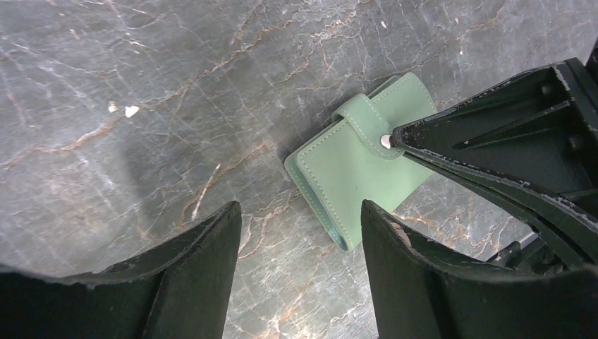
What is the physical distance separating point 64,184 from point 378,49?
0.631 feet

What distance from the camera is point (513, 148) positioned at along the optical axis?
14.3 cm

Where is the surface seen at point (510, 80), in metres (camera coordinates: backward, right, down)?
(-0.146, 0.100, -0.044)

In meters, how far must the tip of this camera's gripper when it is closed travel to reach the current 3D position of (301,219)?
0.05

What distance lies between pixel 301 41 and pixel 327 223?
11.2cm

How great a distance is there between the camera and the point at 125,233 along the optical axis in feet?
0.49

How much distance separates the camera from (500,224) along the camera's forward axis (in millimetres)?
292

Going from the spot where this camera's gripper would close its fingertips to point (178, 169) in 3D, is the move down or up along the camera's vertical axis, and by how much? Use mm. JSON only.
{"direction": "up", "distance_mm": 19}

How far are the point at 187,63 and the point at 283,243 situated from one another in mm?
115

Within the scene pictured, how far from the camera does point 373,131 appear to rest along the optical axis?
18.4cm

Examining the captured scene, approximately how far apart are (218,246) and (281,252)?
0.09m

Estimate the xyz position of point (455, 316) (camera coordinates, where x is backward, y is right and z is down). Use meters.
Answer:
(-0.057, 0.029, 0.028)

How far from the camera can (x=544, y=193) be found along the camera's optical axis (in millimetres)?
121

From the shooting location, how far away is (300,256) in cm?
19.7

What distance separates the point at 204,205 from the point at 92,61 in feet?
0.28

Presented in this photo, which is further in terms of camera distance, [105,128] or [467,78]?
[467,78]

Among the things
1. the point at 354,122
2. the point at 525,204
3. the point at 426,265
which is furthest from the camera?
the point at 354,122

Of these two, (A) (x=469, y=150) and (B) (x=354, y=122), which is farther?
(B) (x=354, y=122)

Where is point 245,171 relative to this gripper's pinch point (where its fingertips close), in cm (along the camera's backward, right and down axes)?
(-2.4, -3.1, -1.8)

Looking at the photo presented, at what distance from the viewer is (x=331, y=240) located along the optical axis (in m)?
0.21

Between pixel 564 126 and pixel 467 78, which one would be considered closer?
pixel 564 126

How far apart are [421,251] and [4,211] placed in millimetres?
166

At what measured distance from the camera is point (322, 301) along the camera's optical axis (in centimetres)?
20.9

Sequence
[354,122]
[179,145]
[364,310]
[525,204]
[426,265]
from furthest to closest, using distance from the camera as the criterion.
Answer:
1. [364,310]
2. [354,122]
3. [179,145]
4. [525,204]
5. [426,265]

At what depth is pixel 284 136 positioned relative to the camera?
18.1 centimetres

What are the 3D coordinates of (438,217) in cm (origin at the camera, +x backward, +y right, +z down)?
(-25.1, 11.2, 3.9)

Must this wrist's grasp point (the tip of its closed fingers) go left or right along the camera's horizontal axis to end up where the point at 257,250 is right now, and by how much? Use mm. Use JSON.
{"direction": "left", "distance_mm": 26}
